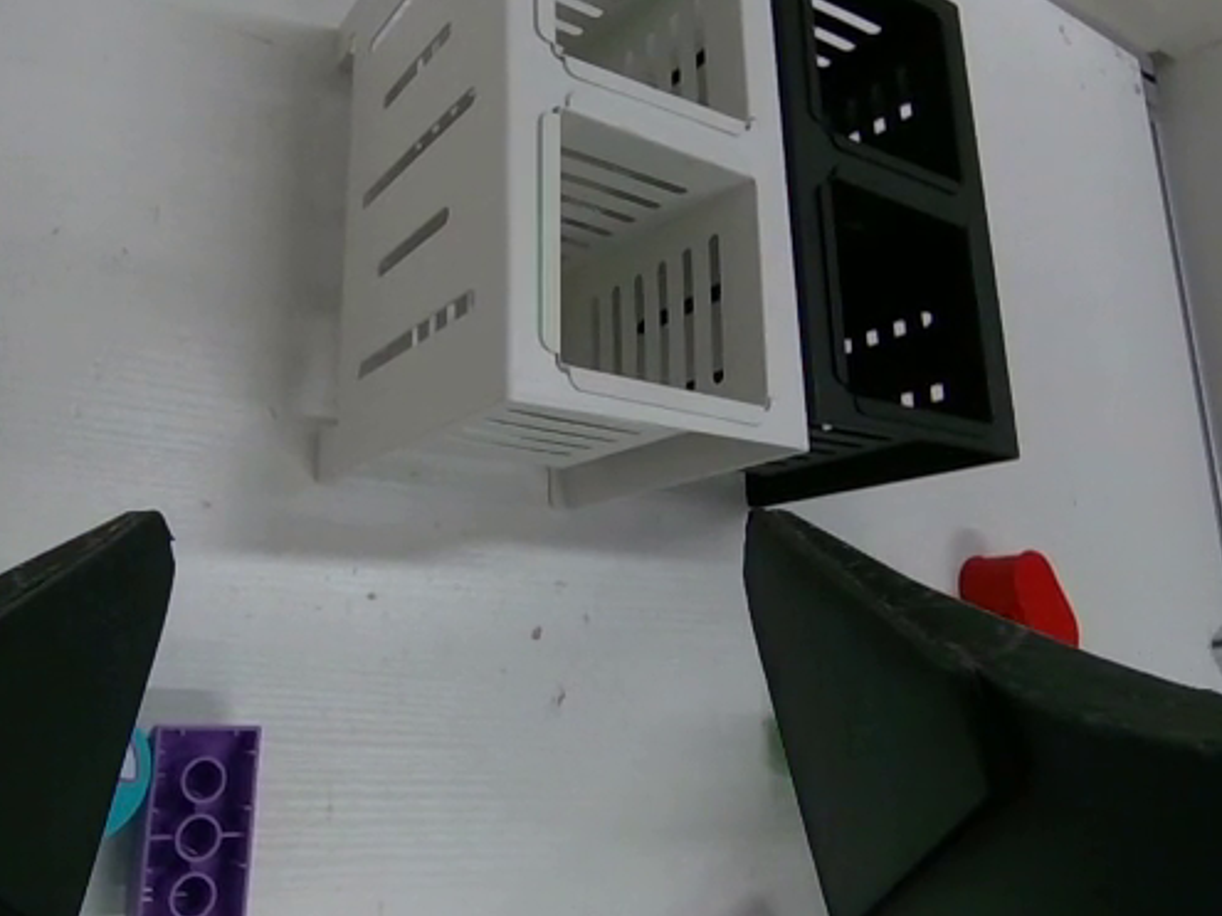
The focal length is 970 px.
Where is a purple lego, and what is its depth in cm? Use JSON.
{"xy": [188, 887], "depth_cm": 28.2}
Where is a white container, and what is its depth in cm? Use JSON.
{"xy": [606, 97], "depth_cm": 27.4}
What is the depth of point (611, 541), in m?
0.404
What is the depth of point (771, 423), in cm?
28.2
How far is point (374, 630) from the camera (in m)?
0.344
